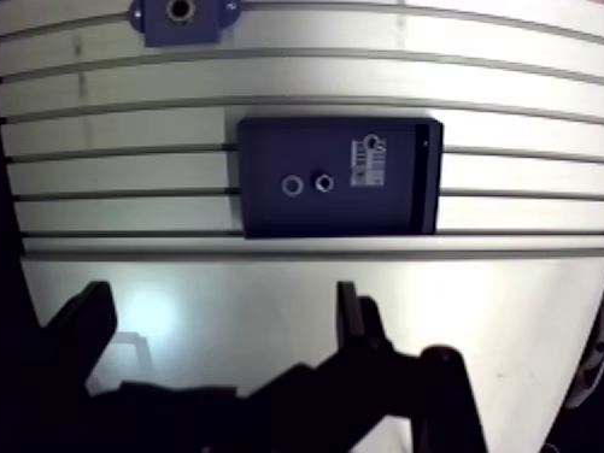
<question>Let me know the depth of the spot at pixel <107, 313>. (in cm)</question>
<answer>The spot at pixel <107, 313> sits about 16.2cm away.</answer>
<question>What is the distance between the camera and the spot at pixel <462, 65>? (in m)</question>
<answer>0.452m, roughly.</answer>
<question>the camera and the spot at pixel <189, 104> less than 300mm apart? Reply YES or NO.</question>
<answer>NO</answer>
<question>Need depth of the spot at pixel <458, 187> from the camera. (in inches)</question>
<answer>Looks like 19.9in.</answer>
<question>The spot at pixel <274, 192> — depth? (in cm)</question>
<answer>About 49.9cm.</answer>
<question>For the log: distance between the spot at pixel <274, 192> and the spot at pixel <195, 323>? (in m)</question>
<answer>That's roughly 0.198m.</answer>
